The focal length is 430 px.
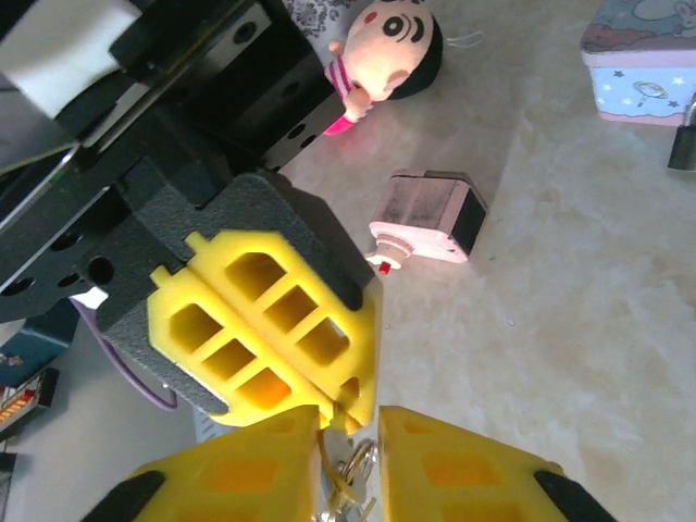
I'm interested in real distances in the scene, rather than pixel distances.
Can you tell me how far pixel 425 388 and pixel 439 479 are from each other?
27.7cm

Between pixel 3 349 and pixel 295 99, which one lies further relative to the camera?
pixel 3 349

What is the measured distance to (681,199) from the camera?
11.45 inches

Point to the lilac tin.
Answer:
(642, 56)

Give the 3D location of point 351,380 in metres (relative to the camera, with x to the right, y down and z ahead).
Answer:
(0.001, 0.029, 0.109)

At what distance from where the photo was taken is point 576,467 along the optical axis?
0.259 m

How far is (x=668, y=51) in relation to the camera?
263 millimetres

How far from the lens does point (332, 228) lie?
0.110 meters

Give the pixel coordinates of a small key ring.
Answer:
(359,469)

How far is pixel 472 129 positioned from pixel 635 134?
0.464 feet

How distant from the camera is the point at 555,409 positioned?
0.279 metres

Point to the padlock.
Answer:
(684, 147)

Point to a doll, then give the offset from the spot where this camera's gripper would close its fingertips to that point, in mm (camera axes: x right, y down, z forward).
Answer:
[386,49], offset (38, -254, 337)

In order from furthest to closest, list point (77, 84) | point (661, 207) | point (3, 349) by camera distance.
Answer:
1. point (3, 349)
2. point (661, 207)
3. point (77, 84)

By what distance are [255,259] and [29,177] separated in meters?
0.052

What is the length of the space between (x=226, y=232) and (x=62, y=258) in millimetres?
42

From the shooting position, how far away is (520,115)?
0.398 m

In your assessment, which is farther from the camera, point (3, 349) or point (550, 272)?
point (3, 349)

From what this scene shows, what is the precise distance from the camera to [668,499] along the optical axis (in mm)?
231

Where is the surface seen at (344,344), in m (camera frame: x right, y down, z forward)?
(-0.001, 0.019, 0.106)

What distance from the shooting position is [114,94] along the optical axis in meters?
0.092
